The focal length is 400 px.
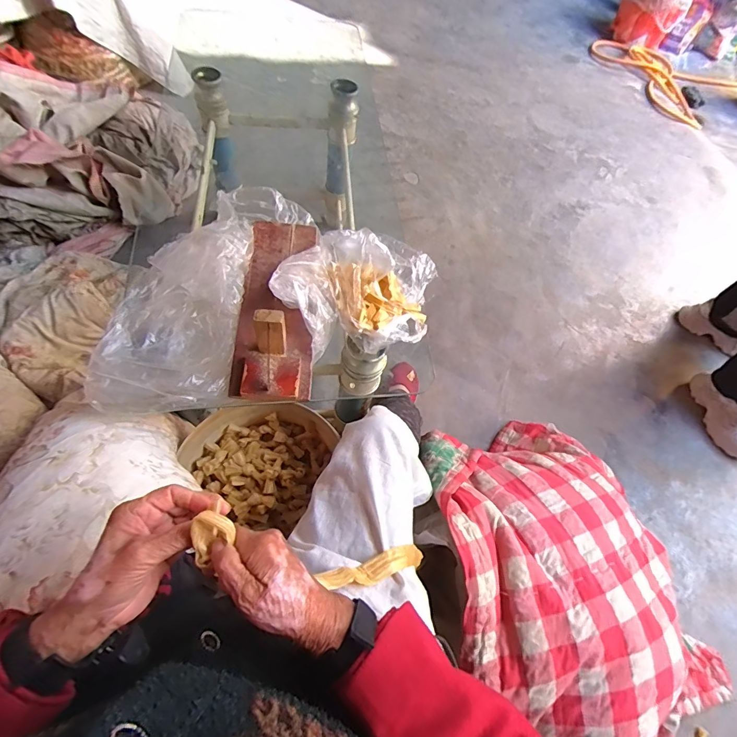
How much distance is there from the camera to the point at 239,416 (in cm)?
74.3

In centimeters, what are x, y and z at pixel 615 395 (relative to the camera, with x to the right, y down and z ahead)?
(73.3, 8.1, 117.6)

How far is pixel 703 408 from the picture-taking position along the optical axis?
116.5 cm

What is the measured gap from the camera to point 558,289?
4.429 ft

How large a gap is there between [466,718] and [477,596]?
33.0 centimetres

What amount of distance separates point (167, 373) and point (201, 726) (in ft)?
1.468

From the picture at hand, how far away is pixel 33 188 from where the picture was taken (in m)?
1.075

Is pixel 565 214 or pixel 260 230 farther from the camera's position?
pixel 565 214

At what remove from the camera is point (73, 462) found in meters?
0.489

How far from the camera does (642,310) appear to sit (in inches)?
52.43

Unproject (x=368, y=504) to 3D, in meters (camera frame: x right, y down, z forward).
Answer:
(0.000, 0.181, 0.526)

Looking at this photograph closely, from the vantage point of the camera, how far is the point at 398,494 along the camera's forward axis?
56.2cm

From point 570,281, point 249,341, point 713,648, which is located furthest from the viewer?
point 570,281

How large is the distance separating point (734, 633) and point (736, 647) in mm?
28

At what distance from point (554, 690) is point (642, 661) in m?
0.158

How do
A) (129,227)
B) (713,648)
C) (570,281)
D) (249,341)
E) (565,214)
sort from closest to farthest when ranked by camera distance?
1. (249,341)
2. (713,648)
3. (129,227)
4. (570,281)
5. (565,214)

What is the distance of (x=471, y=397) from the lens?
113.4 centimetres

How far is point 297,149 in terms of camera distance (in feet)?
4.052

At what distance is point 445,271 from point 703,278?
0.945 metres

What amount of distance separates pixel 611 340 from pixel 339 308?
1.027m

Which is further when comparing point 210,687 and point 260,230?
point 260,230

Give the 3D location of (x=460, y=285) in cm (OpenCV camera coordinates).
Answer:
(30.4, -27.6, 131.2)

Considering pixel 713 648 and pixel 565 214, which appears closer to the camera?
pixel 713 648
